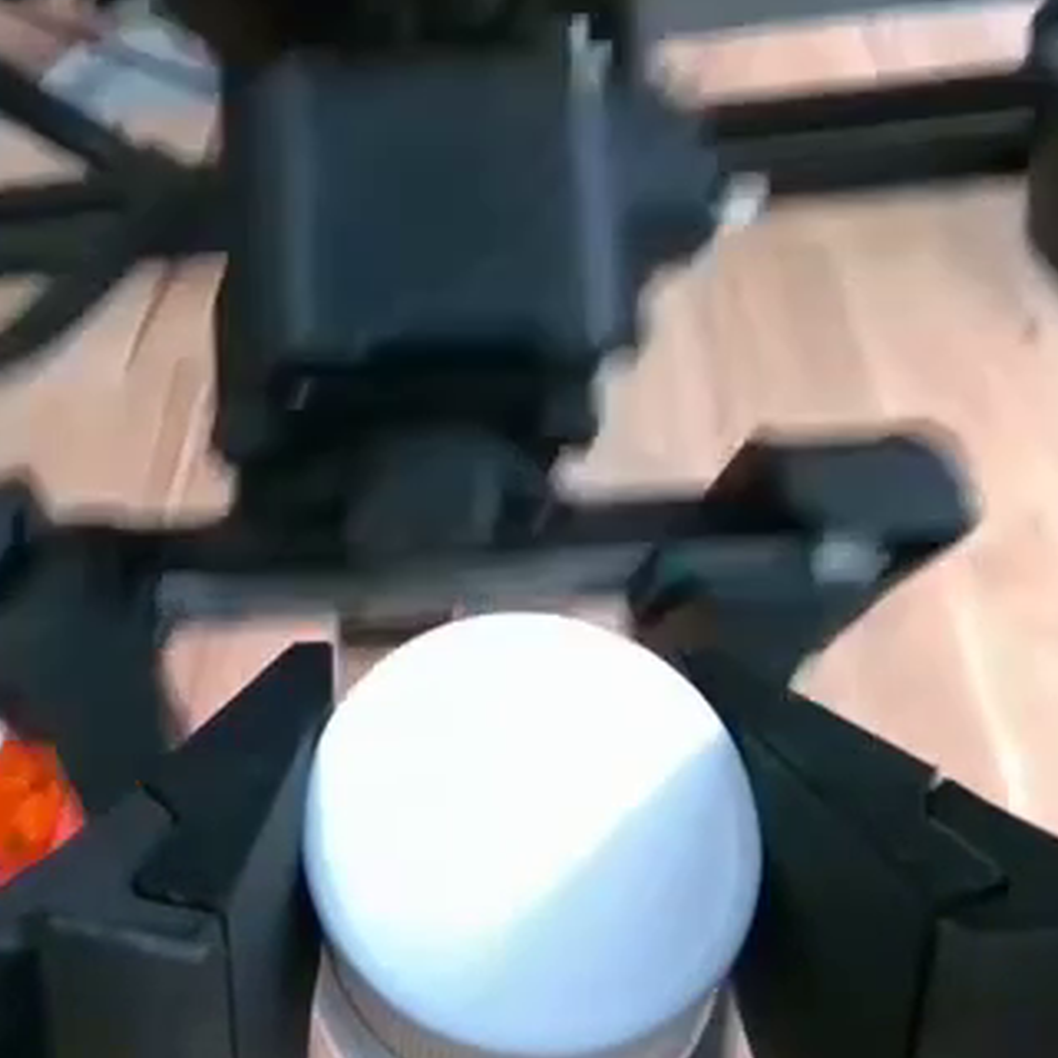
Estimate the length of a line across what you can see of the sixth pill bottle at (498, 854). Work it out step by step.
True size ~ 3.4 cm
Edges: (305, 854), (758, 854)
Size in pixels = 758 - 305 = 453 px
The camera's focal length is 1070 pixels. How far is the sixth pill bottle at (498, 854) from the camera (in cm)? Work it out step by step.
Depth = focal length * true size / size in pixels = 1070 * 3.4 / 453 = 8.0 cm
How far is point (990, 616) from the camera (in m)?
0.377
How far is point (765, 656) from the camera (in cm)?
16.4
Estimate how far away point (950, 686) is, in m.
0.362
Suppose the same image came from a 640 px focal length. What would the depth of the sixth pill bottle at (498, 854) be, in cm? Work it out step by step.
Depth = focal length * true size / size in pixels = 640 * 3.4 / 453 = 4.8 cm
